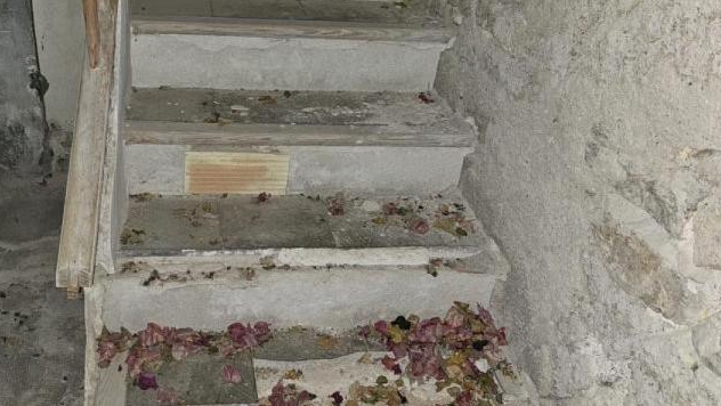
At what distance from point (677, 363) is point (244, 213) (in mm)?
1239

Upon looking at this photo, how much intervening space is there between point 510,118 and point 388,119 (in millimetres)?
413

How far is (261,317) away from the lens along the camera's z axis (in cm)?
209

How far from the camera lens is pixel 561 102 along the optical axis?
185cm

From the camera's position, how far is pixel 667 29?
1.47 m

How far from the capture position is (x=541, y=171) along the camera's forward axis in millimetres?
1957

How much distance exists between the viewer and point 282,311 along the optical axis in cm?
210

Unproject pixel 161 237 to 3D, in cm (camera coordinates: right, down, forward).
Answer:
(-58, 10, 200)

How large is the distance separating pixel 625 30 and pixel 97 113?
1.28 metres

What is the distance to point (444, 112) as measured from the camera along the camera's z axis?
8.01 ft

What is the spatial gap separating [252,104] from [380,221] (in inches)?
22.8

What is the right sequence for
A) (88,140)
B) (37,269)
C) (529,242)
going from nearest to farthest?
(88,140) → (529,242) → (37,269)

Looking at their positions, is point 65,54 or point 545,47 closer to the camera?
point 545,47

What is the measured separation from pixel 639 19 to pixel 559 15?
0.32m

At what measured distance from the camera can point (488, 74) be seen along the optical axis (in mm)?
2227

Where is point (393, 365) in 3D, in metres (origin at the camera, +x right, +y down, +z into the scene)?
(0.09, 0.47, 2.04)

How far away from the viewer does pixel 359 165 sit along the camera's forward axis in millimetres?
2296

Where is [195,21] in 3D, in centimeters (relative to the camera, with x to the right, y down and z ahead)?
(-54, -59, 223)

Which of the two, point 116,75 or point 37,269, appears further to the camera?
point 37,269

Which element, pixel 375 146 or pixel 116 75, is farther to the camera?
pixel 375 146

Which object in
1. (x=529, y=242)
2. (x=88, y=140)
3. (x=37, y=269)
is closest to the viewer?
(x=88, y=140)

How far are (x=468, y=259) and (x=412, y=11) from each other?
39.5 inches

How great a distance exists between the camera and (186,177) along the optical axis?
216 cm
